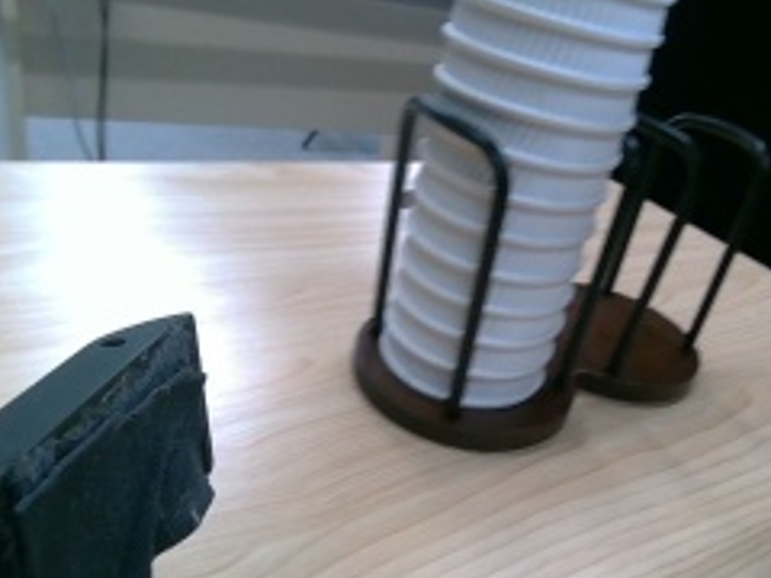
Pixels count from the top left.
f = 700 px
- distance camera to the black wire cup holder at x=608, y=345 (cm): 37.9
